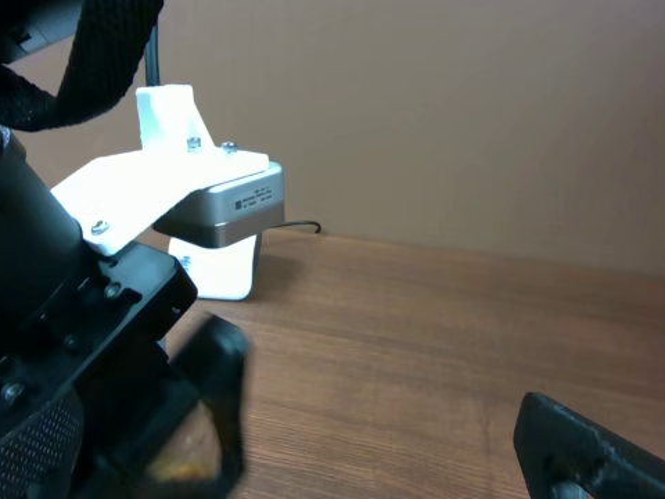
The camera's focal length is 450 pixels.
Who's closer to the camera, point x=94, y=377 or point x=572, y=302? point x=94, y=377
Camera-to-point x=388, y=259 range, in cm? approximately 58.6 cm
How far is point x=481, y=162 to point x=601, y=191, in cm? approximately 14.7 cm
What depth does the camera see point x=395, y=57 at, in cm? approximately 53.7 cm
Camera-to-point x=287, y=244 range, in cm? approximately 60.8 cm
Guess how far point x=481, y=162 is from the lens. In cm, please. approximately 57.6 cm
What's the straight distance from point x=572, y=302 over to point x=287, y=244, in cm? approximately 34.8 cm
Work out how far point x=601, y=191 is from the camera's viewpoint. In cm, please. approximately 56.9 cm
